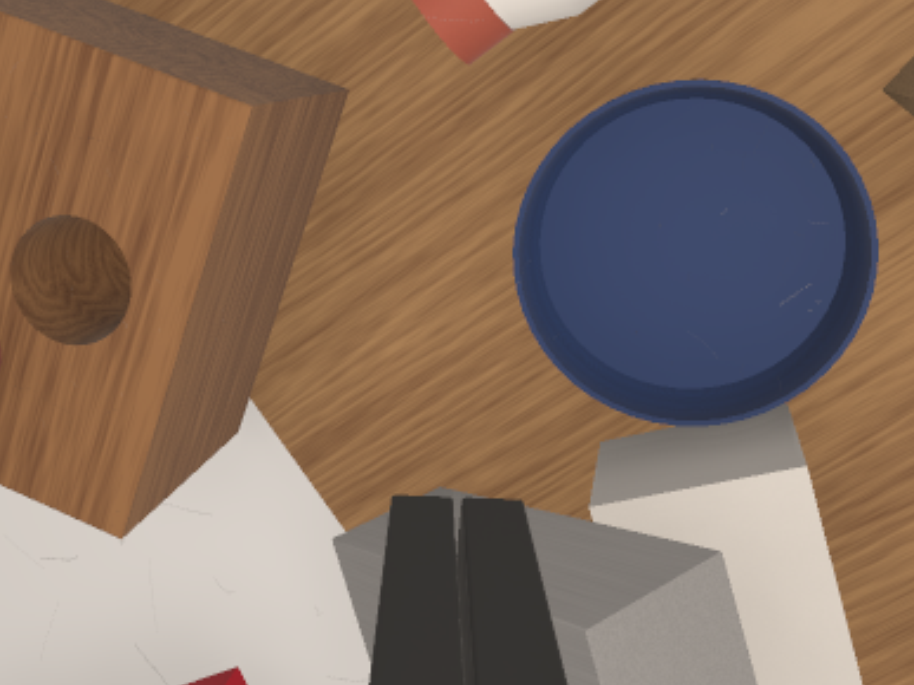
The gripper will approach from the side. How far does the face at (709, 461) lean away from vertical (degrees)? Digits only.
0
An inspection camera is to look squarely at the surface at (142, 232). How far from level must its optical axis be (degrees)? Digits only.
90
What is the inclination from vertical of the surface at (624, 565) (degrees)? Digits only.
0
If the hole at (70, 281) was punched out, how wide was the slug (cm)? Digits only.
3
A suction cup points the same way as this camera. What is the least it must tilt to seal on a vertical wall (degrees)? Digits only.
73
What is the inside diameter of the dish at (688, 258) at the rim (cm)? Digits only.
8
